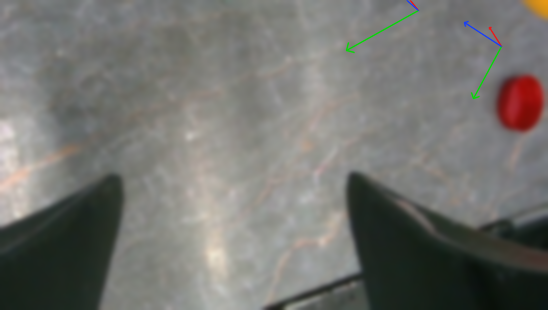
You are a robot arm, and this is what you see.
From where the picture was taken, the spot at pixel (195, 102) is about 0.29 m away.
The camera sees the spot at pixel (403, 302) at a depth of 0.10 m.
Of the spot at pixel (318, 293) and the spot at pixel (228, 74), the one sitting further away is the spot at pixel (318, 293).
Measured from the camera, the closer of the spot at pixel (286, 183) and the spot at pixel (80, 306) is the spot at pixel (80, 306).
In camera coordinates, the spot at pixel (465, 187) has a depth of 0.45 m.
